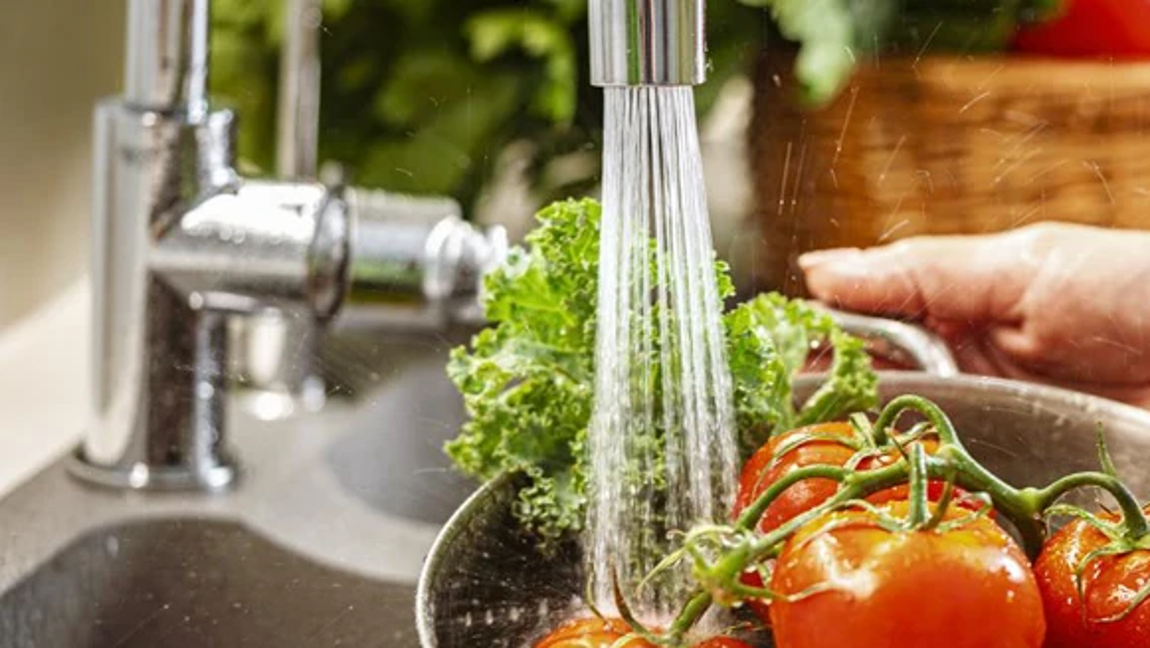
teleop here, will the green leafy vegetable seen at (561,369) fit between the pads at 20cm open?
yes
